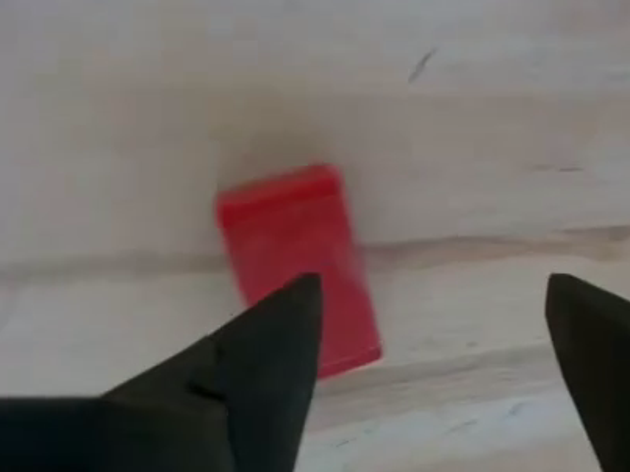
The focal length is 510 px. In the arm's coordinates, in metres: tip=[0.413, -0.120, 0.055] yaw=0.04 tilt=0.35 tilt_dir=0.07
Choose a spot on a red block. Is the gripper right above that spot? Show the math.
Red block: pixel (280, 214)
Going straight down, the gripper lands at: (359, 208)
Error right in the picture ≈ -0.027 m
Error up in the picture ≈ 0.006 m
Picture right, in the arm's axes = (cos(yaw), sin(yaw)) = (cos(0.04), sin(0.04)) = (0.999, 0.040)
Picture up, in the arm's axes = (-sin(yaw), cos(yaw)) = (-0.040, 0.999)
Move = error right × picture right + error up × picture up = -0.027 × (0.999, 0.040) + 0.006 × (-0.040, 0.999) = (-0.027, 0.005) m
Goal = tip + move = (0.413, -0.120) + (-0.027, 0.005) = (0.386, -0.115) m
Distance to move = √((-0.027)² + 0.005²) = 0.027 m
Lined up (within 0.02 m)? 0.027 ≥ 0.02, so no
